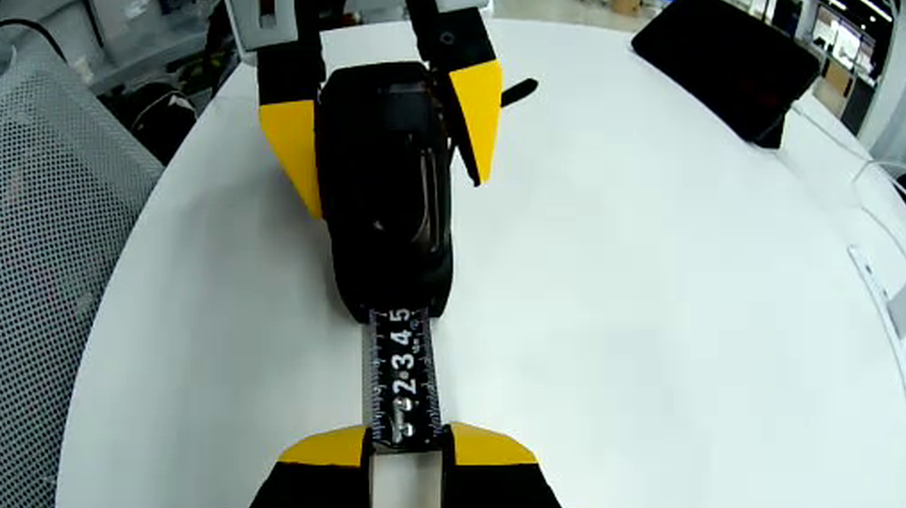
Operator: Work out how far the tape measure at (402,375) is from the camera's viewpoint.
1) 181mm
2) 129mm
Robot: 2) 129mm
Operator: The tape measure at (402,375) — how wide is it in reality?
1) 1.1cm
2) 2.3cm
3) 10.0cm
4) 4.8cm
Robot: 2) 2.3cm
